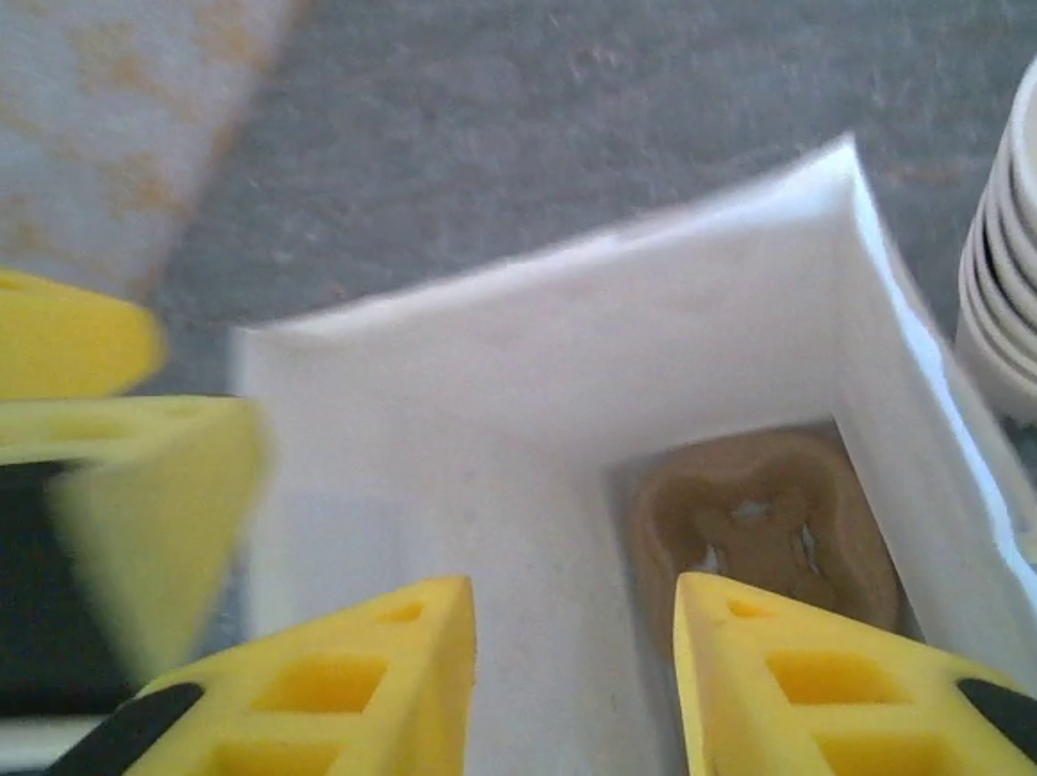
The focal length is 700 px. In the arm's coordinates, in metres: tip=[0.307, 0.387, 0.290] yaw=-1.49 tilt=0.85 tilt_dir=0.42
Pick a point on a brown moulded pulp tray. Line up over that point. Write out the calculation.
Brown moulded pulp tray: pixel (761, 520)
Where the gripper would land: (776, 591)
Error right in the picture ~ -0.001 m
Error up in the picture ~ 0.032 m
Picture right, in the arm's axes = (cos(yaw), sin(yaw)) = (cos(-1.49), sin(-1.49)) = (0.081, -0.997)
Picture up, in the arm's axes = (-sin(yaw), cos(yaw)) = (0.997, 0.081)
Move = error right * picture right + error up * picture up = -0.001 * (0.081, -0.997) + 0.032 * (0.997, 0.081) = (0.032, 0.004) m
Target = tip + move = (0.307, 0.387) + (0.032, 0.004) = (0.339, 0.391) m
Length of the move = sqrt(0.032**2 + 0.004**2) = 0.032 m
Lined up before the move (within 0.02 m)? 0.032 >= 0.02, so no
